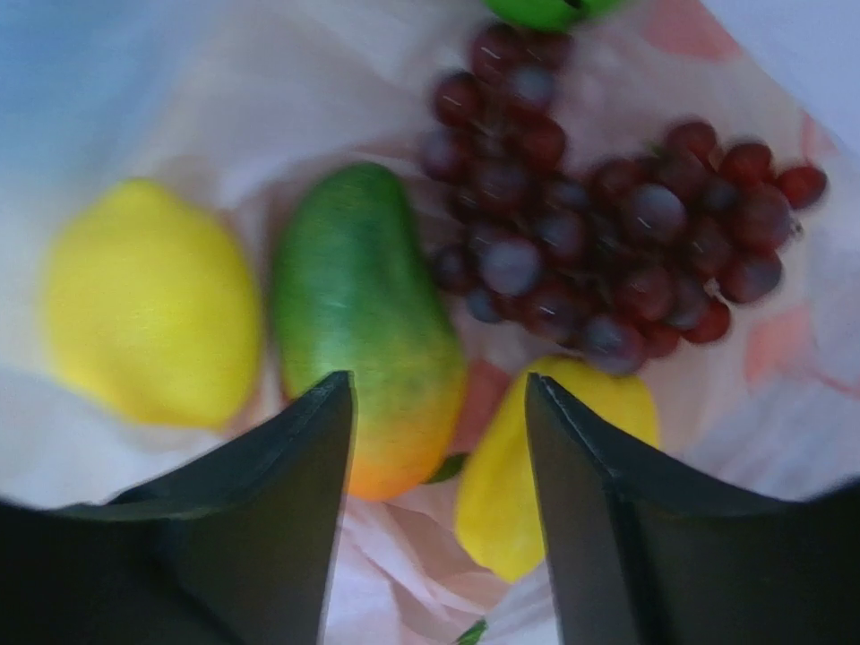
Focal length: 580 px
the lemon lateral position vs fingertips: Left by 90 millimetres
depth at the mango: 190 millimetres
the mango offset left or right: Left by 26 millimetres
